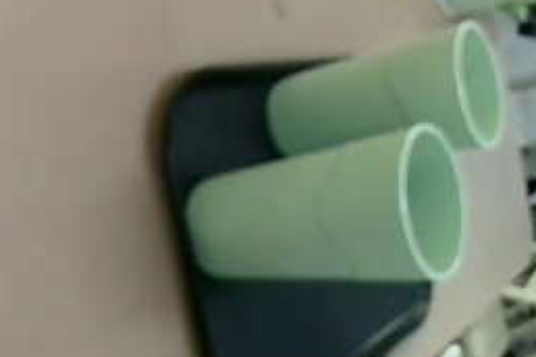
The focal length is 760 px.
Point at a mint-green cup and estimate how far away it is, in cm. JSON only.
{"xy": [364, 210], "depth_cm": 39.2}
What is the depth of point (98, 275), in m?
0.41
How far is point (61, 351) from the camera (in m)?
0.39
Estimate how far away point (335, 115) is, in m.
0.52
